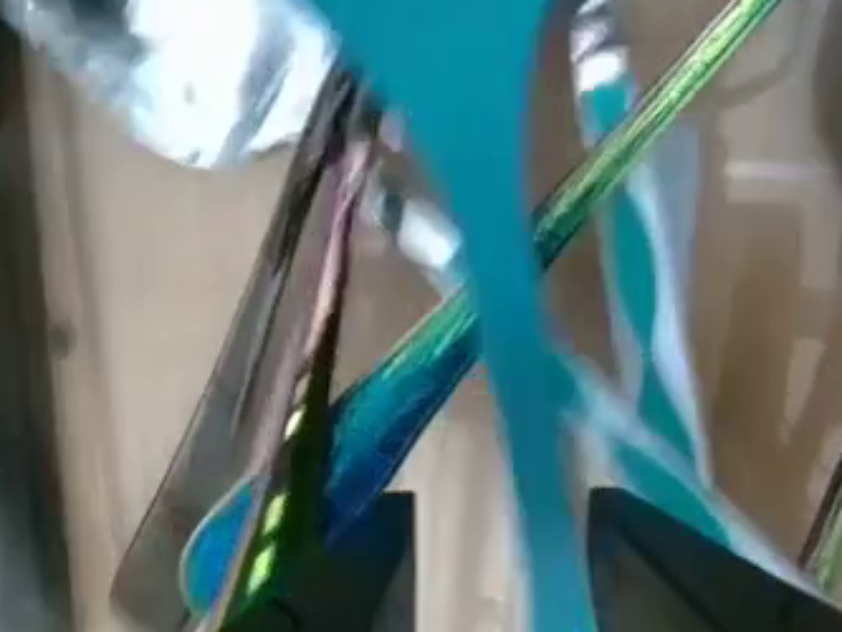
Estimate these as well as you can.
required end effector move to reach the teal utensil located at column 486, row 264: 0.003 meters left, 0.035 meters up, 0.007 meters back
